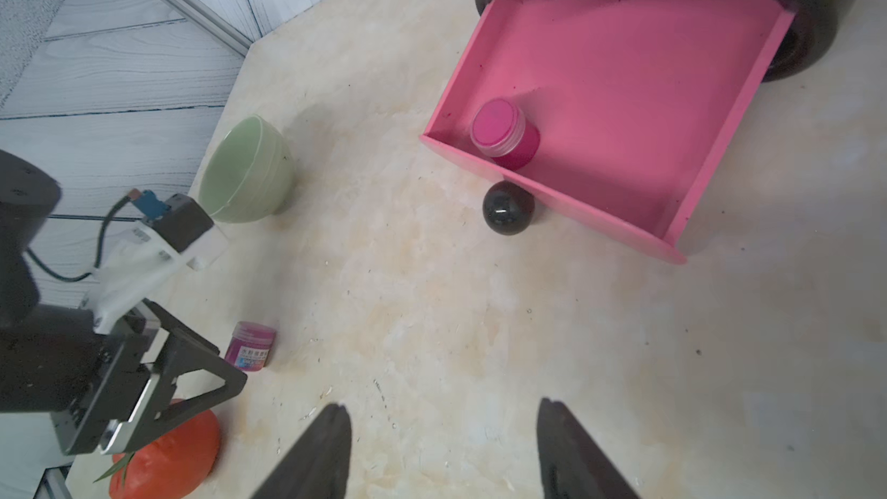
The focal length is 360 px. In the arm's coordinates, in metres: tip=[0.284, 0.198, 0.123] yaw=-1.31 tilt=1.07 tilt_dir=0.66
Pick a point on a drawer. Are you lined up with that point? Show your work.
Drawer: at (632, 84)
Where the gripper would land if lowered straight down: (575, 406)
Offset right in the picture ≈ 0.061 m
Offset up in the picture ≈ 0.146 m
Picture right, in the arm's axes = (cos(yaw), sin(yaw)) = (cos(-1.31), sin(-1.31)) = (0.258, -0.966)
Picture up, in the arm's axes = (-sin(yaw), cos(yaw)) = (0.966, 0.258)
Move = offset right × picture right + offset up × picture up = 0.061 × (0.258, -0.966) + 0.146 × (0.966, 0.258) = (0.157, -0.021) m
Target = tip + move = (0.284, 0.198) + (0.157, -0.021) = (0.441, 0.177) m
Length of the move = √(0.157² + (-0.021)²) = 0.158 m
Lined up (within 0.02 m)? 0.158 ≥ 0.02, so no
